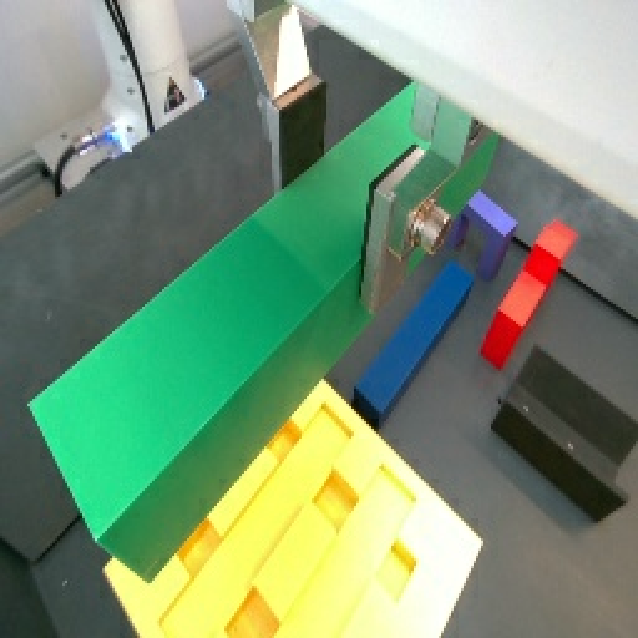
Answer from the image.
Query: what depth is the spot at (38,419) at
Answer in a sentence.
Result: From the viewpoint of this photo, the spot at (38,419) is 4.6 inches away.
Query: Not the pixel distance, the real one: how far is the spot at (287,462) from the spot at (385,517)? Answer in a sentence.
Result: The Euclidean distance from the spot at (287,462) to the spot at (385,517) measures 3.9 inches.
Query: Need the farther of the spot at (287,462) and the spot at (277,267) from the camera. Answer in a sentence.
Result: In this photo, of the spot at (287,462) and the spot at (277,267), the more distant one is the spot at (287,462).
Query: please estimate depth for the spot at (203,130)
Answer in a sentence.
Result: In camera coordinates, the spot at (203,130) has a depth of 18.0 inches.
